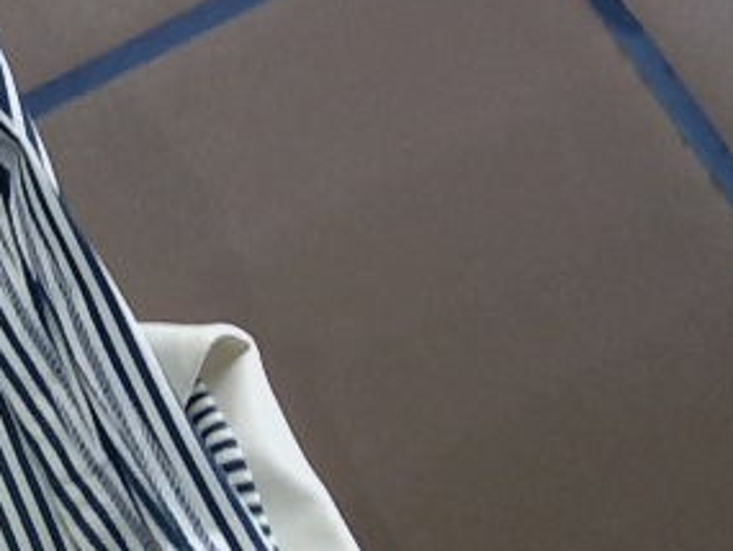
Report the depth value at the surface at (590, 263).
A) 18.5cm B) 38.1cm
B
What depth does the camera see the surface at (340, 101) at?
A) 39.2cm B) 64.4cm
A
Please determine how far apart the surface at (525, 292) and the surface at (340, 101) are.
A) 8.5cm B) 4.0cm
A
What distance is the surface at (412, 511) from the camera at?
A) 16.6cm B) 73.2cm C) 153.8cm D) 34.9cm
D
